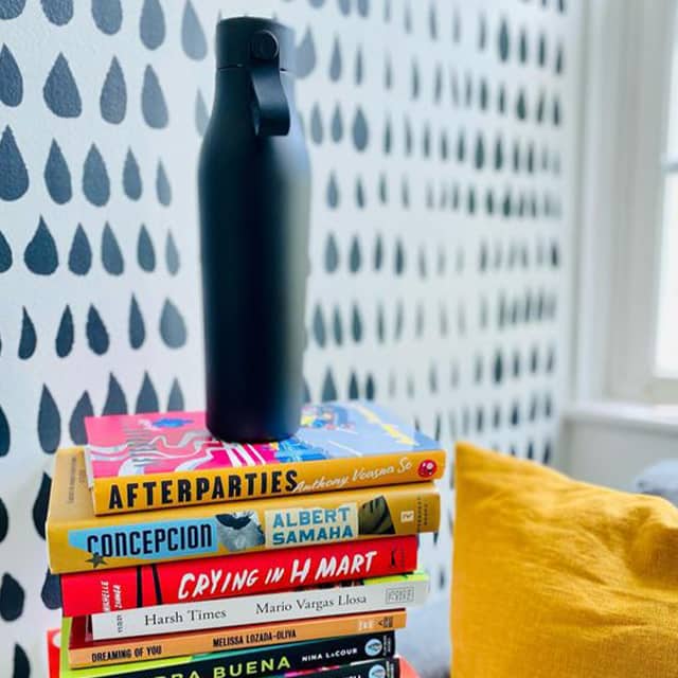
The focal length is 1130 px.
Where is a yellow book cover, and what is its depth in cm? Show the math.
Position in the image: (221, 521)
Edges: (47, 528), (438, 515)
Apparent size = √((438 - 47)² + (528 - 515)²) = 391 px
True size ≈ 23.0 cm
Distance = focal length × true size / apparent size = 1130 × 23.0 / 391 = 66.5 cm
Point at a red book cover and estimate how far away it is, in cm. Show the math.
Position in the image: (233, 576)
Edges: (61, 595), (414, 554)
Apparent size = √((414 - 61)² + (595 - 554)²) = 355 px
True size ≈ 21.0 cm
Distance = focal length × true size / apparent size = 1130 × 21.0 / 355 = 66.8 cm
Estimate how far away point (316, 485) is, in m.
0.681
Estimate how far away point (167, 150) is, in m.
0.807
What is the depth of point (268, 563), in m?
0.670
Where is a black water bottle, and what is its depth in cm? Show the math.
Position in the image: (255, 236)
Edges: (252, 440), (255, 20)
Apparent size = √((255 - 252)² + (440 - 20)²) = 420 px
True size ≈ 25.9 cm
Distance = focal length × true size / apparent size = 1130 × 25.9 / 420 = 69.7 cm
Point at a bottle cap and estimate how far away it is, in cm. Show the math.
Position in the image: (254, 43)
Edges: (216, 39), (293, 47)
Apparent size = √((293 - 216)² + (47 - 39)²) = 77 px
True size ≈ 4.7 cm
Distance = focal length × true size / apparent size = 1130 × 4.7 / 77 = 69.0 cm
